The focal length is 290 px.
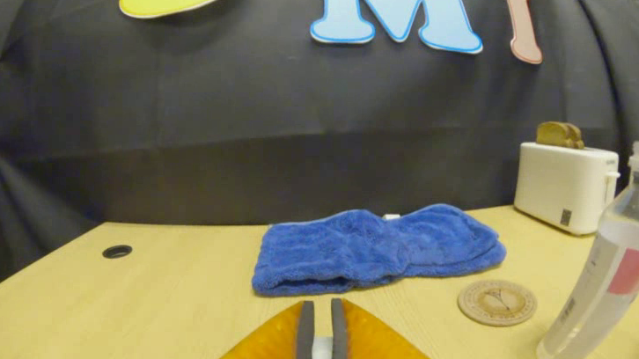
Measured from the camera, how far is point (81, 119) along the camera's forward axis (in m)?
0.437

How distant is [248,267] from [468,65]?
626 millimetres

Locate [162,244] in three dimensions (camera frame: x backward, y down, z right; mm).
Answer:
(-451, 136, -290)

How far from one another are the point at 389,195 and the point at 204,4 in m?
0.585

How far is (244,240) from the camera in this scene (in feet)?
1.579

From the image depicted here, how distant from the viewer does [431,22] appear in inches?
19.04

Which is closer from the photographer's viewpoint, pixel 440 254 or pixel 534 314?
pixel 534 314

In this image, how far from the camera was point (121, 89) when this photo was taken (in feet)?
1.464

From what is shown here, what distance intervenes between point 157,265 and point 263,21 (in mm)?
532

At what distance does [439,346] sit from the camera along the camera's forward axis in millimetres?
202

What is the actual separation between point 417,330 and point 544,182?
44.0 cm

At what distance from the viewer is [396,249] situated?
0.355 meters

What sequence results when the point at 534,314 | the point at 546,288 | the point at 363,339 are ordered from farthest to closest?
1. the point at 546,288
2. the point at 534,314
3. the point at 363,339

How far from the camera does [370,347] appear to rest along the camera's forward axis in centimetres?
8.9

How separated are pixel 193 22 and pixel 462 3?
0.602 meters

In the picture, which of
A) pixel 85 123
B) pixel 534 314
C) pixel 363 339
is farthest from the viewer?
pixel 85 123

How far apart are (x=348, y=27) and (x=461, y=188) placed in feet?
1.498

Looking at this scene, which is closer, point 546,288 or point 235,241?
point 546,288

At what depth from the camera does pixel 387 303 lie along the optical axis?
287mm

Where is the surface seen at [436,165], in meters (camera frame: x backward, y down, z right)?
(-0.555, -0.032, 0.245)

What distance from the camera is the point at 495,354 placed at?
172 mm

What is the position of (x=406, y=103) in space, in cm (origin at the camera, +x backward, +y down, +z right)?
(-52.1, -17.1, 17.2)

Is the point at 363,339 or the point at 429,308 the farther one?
the point at 429,308
